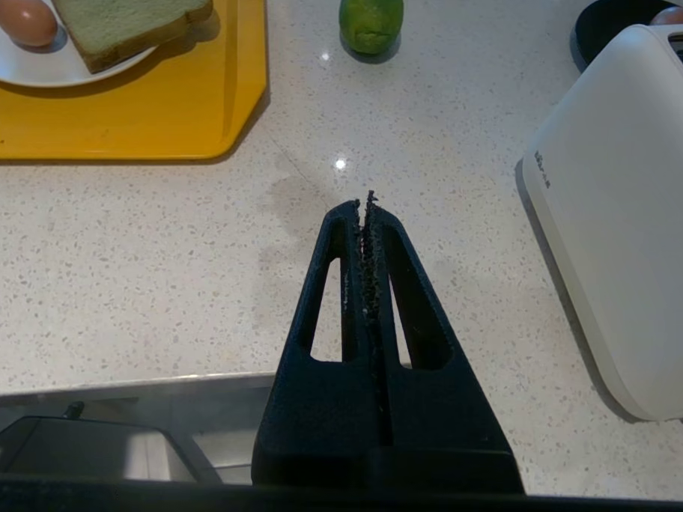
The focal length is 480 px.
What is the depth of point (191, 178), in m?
0.393
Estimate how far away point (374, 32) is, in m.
0.445
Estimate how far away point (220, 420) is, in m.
0.334
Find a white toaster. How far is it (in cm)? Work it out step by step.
Position in the image: (648, 220)
Edge pixels: (656, 25), (656, 420)
Size in pixels = 420 - 25 = 395 px
Physical size ≈ 24.2 cm
Distance from the camera = focal length · physical size / size in pixels = 480 · 24.2 / 395 = 29.4 cm
